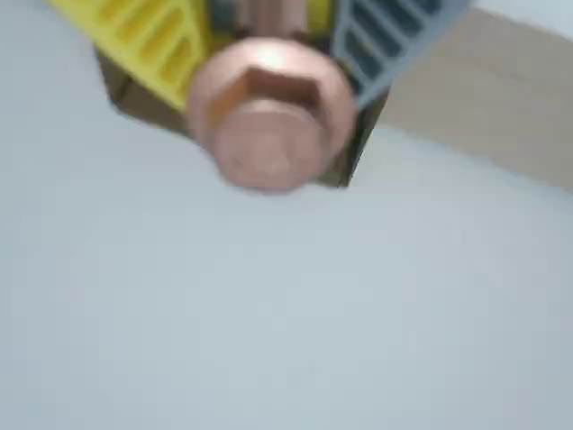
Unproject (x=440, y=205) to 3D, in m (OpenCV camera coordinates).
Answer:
(0.171, -0.011, 0.463)

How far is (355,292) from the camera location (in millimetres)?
462

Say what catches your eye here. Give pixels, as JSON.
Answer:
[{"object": "bolt", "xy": [269, 117]}]

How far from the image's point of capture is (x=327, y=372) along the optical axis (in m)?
0.459

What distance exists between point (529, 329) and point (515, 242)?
98 millimetres

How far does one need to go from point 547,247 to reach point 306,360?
0.964ft

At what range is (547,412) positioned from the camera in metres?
0.468

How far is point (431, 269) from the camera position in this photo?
1.520 feet

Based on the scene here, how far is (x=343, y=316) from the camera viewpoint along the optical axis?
0.461 m

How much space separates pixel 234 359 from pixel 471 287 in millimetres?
274

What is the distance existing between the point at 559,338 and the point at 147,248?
46.8 centimetres

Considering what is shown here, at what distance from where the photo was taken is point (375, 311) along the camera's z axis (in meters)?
0.462

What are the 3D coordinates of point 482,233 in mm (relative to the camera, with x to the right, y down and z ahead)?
(217, 20, 463)

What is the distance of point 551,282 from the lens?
464 millimetres

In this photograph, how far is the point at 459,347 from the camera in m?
0.466
